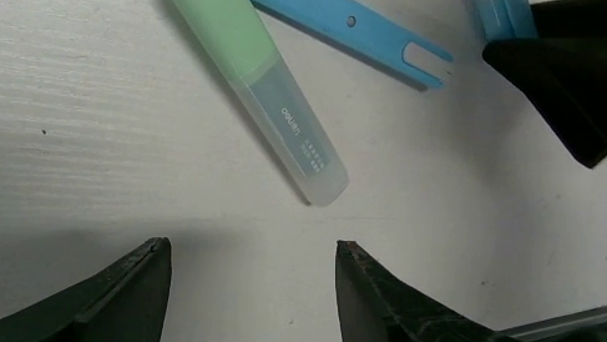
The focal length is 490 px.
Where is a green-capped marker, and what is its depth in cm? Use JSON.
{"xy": [252, 73], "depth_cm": 18.5}
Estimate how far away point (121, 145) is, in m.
0.184
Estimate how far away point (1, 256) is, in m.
0.174
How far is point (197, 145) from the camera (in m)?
0.199
